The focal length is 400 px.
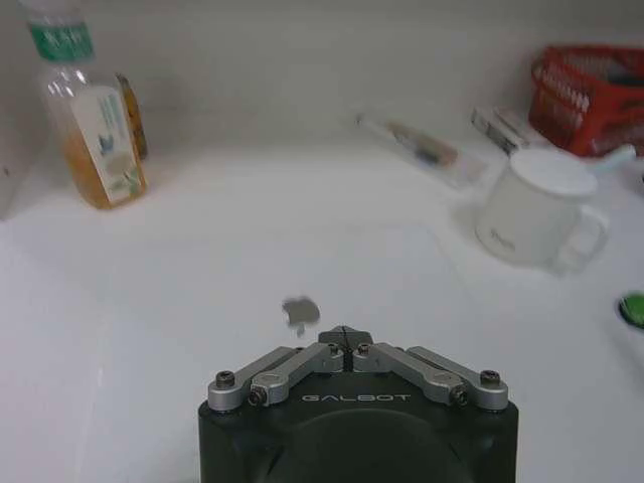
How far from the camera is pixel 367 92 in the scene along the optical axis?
569 millimetres

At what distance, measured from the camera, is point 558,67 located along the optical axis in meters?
0.54

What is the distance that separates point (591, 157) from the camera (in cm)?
53.7

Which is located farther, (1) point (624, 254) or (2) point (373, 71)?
(2) point (373, 71)

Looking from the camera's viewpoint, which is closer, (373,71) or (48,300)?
(48,300)

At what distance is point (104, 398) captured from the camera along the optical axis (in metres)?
0.25

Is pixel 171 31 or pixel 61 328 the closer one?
pixel 61 328

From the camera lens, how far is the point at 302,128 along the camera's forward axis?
54.5cm

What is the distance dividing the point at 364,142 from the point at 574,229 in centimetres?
27.7

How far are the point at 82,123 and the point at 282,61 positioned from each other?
28.7 centimetres

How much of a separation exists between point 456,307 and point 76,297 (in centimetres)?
30.5

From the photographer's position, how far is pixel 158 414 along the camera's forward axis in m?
0.24

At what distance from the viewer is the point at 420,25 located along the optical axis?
0.52m

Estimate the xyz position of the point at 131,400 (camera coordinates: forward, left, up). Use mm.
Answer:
(248, 122, -97)

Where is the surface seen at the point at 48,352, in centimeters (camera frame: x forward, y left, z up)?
(26.9, 19.0, -7.2)

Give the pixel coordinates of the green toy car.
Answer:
(634,309)

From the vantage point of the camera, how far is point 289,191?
17.23 inches

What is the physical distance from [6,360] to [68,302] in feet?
0.17
